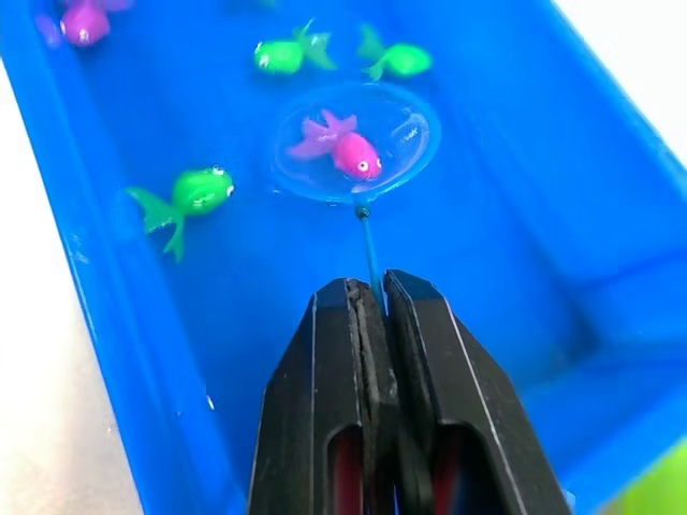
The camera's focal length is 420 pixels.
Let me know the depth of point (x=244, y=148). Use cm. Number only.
18.3

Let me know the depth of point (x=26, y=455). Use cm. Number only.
13.5

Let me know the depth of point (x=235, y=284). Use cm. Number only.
16.0

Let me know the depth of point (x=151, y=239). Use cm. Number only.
16.2

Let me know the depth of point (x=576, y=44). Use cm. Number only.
14.5

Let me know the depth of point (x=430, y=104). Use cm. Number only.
20.1

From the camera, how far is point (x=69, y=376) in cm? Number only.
14.4

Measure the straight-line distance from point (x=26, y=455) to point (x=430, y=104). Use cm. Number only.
21.1

